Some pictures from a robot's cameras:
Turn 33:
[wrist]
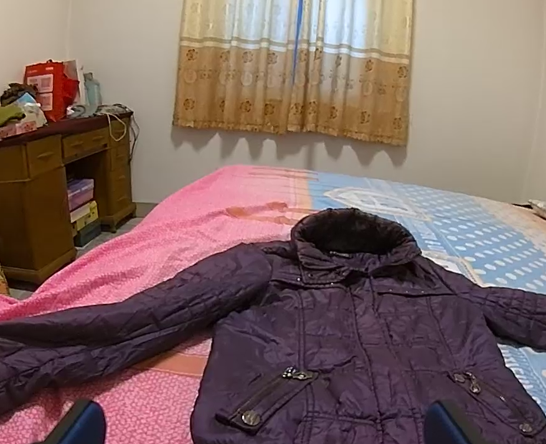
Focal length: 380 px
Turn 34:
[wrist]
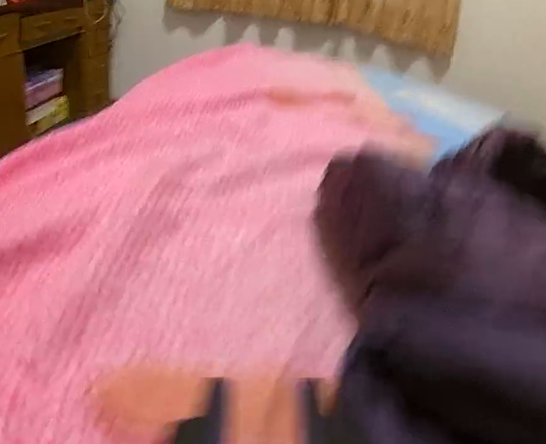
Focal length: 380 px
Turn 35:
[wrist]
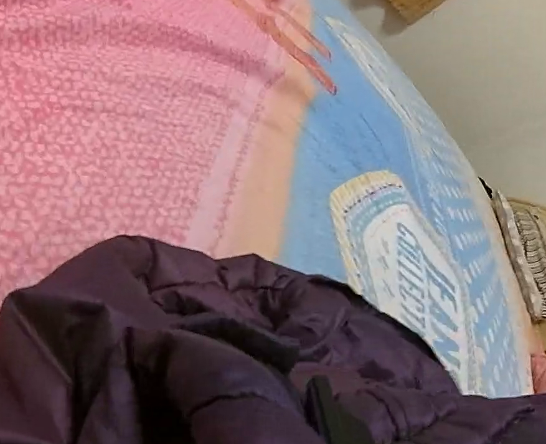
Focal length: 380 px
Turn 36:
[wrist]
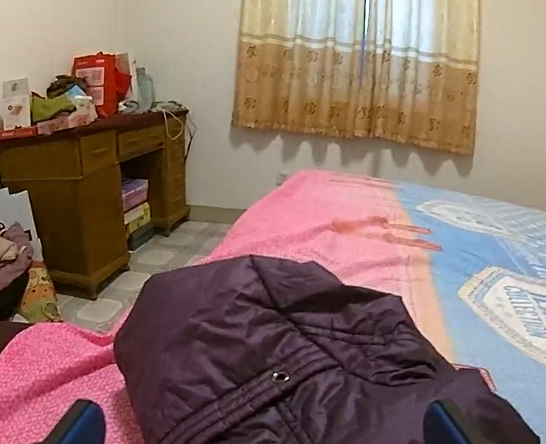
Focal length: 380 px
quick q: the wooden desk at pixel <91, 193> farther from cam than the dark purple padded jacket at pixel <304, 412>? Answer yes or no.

yes

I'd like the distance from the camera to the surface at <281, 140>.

2.24 m

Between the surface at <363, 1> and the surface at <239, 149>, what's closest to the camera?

the surface at <363, 1>

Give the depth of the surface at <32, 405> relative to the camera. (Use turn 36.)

0.27 m

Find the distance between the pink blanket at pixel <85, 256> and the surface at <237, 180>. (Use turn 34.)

0.12 m

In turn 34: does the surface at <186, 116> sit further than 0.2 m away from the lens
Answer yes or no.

yes

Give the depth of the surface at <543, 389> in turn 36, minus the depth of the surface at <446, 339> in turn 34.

0.23 m

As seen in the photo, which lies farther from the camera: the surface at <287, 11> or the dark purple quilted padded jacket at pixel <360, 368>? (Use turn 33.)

the surface at <287, 11>

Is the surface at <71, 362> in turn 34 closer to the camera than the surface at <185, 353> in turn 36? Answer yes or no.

yes

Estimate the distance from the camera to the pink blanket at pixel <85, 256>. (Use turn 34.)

0.18 m

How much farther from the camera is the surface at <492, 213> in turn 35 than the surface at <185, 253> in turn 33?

0.54 m

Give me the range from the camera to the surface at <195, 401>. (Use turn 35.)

0.09 m

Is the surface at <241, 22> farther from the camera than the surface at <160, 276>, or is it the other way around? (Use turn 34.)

the surface at <241, 22>

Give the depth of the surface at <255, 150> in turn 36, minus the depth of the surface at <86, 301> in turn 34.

2.13 m

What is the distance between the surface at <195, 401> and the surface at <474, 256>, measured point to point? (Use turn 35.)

0.58 m

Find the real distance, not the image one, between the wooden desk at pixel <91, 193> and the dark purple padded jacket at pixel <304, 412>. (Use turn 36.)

1.50 m

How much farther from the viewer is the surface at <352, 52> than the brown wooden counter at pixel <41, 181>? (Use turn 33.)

0.57 m

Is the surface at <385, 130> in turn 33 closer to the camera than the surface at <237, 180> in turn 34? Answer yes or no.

no

